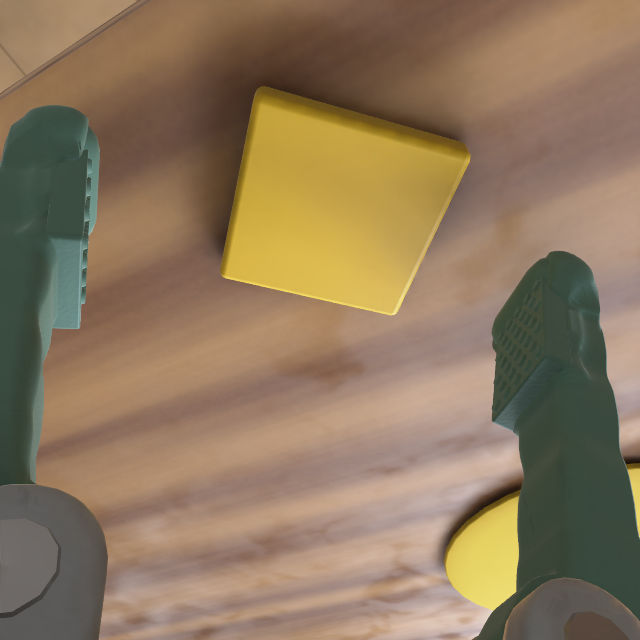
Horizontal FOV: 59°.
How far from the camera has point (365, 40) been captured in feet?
0.398

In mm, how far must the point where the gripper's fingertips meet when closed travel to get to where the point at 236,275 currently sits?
30

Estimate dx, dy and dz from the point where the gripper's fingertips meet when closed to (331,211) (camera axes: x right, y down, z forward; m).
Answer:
(0.003, -0.007, 0.006)

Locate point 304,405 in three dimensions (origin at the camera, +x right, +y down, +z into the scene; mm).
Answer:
(-6, 31, 200)

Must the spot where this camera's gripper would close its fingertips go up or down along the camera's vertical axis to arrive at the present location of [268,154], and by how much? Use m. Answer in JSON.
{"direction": "up", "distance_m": 0.018}

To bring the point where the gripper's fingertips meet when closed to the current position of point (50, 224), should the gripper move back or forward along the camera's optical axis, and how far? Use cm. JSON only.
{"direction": "back", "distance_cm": 4.3}

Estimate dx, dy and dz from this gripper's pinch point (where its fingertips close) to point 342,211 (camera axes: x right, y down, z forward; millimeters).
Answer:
(6, -7, 5)

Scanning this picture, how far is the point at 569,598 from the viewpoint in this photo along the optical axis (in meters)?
0.067

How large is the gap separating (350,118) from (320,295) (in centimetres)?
5.0

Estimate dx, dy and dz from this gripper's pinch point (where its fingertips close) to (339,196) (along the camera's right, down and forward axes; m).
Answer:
(0.005, -0.010, 0.003)

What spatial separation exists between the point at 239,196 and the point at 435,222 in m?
0.049

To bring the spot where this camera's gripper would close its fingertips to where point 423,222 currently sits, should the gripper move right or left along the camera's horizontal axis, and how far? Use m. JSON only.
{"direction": "right", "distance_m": 0.026}

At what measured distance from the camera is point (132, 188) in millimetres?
145

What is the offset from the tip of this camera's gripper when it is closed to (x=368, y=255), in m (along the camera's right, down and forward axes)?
(0.013, 0.003, 0.014)

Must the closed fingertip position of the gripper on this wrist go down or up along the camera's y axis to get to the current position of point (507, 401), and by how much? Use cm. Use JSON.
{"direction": "down", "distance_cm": 3.7}

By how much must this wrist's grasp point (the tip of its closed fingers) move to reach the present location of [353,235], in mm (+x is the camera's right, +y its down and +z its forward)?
(9, -1, 10)

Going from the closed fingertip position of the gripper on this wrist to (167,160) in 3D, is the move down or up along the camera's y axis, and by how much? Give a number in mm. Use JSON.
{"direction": "up", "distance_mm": 20}

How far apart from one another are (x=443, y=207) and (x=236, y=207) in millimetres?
51

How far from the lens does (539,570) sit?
8.3 centimetres

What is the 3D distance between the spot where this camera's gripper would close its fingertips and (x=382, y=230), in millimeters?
19
